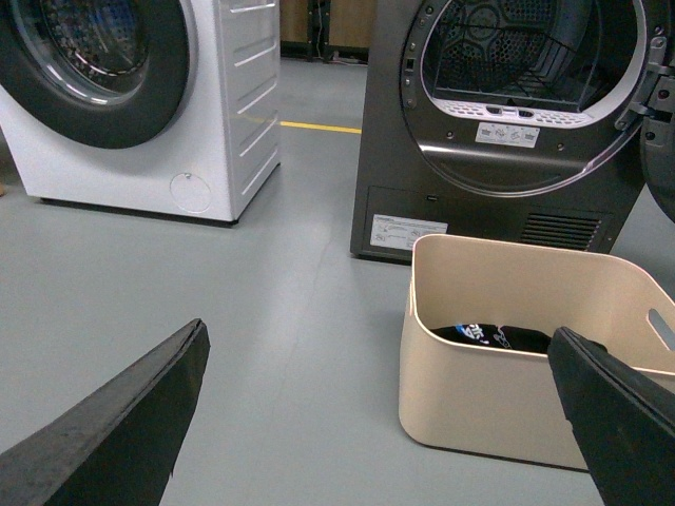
From the camera's viewpoint, the farther of the point at 620,63 and the point at 611,489 is the point at 620,63.
From the viewpoint of this photo, the point at 353,232 is 103.9 cm away.
Measured from the camera, the point at 603,239 is 92.8 cm away.
The depth gap between the point at 362,374 and the farther point at 271,97 is 55.3 cm.
In this image, the depth of the point at 105,469 is roughly 6.4 cm.
A string stretched from the point at 353,232 to the point at 271,97 would measure 55.7 cm.
